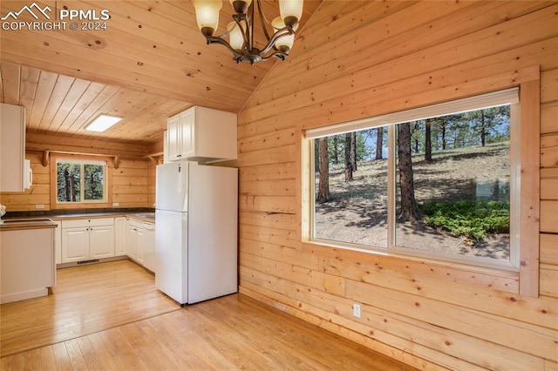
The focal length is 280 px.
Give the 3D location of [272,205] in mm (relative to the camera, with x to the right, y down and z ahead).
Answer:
(-77, 240, 3318)

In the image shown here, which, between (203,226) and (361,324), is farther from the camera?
(203,226)

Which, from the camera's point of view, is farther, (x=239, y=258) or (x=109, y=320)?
(x=239, y=258)

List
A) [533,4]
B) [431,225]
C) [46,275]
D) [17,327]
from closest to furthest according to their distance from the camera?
[533,4] → [431,225] → [17,327] → [46,275]

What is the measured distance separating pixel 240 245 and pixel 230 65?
2.23 meters

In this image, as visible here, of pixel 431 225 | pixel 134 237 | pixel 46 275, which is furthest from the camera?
pixel 134 237

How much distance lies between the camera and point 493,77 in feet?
5.86

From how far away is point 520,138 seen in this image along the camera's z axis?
1.72m

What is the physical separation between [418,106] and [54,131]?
569cm

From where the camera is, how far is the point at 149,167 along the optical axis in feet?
21.0

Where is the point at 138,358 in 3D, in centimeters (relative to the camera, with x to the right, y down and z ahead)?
(-112, 137, 224)

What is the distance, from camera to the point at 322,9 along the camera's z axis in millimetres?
2869

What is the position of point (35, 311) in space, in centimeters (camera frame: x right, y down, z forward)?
(-269, 139, 312)

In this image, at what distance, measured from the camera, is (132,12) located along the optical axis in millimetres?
2299

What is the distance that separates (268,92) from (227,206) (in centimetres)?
153

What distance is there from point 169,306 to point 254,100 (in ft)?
8.86

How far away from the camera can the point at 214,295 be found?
351 centimetres

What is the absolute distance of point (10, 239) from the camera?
3.42 m

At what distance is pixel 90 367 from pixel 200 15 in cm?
256

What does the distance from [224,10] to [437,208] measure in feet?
8.11

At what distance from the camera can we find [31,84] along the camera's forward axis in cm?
282

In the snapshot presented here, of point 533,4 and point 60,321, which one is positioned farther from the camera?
point 60,321

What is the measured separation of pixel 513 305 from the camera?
5.63 ft
